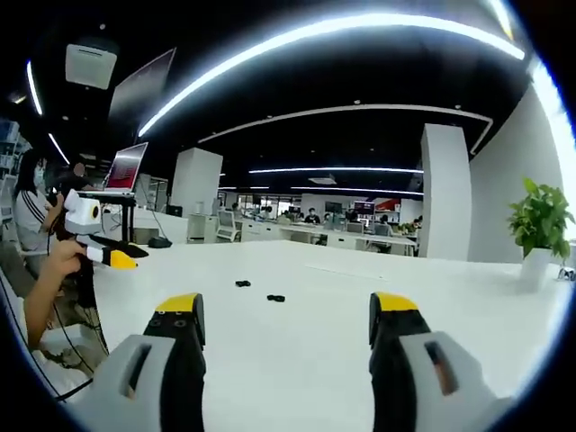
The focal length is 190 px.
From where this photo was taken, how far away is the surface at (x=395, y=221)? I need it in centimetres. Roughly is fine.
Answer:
452 cm
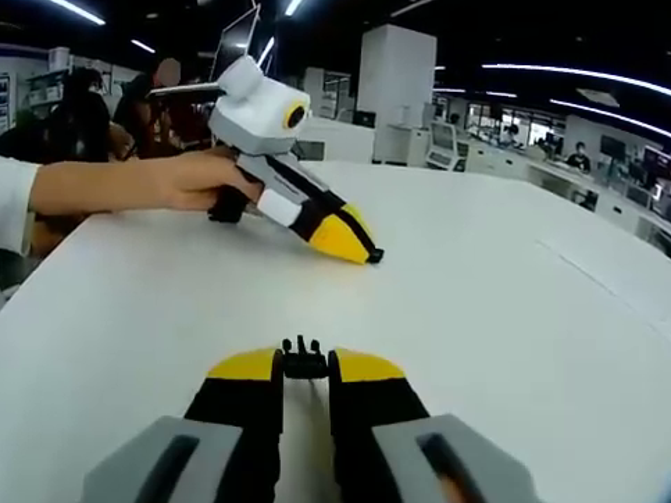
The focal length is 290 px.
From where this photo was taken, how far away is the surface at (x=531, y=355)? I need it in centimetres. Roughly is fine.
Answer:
15 cm
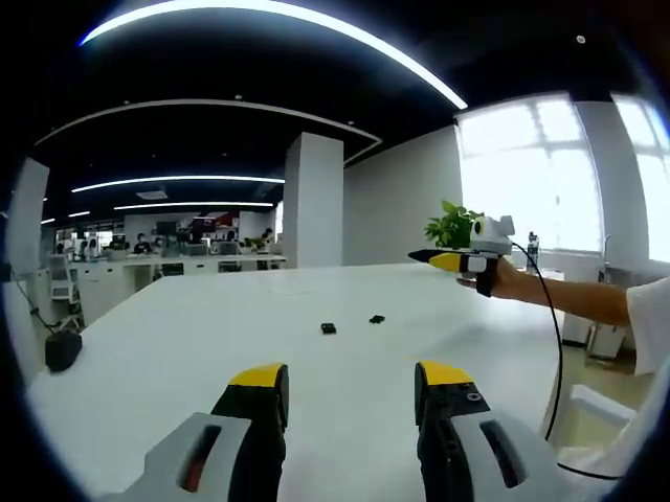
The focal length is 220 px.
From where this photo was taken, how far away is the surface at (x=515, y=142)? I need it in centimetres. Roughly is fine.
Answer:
161 cm
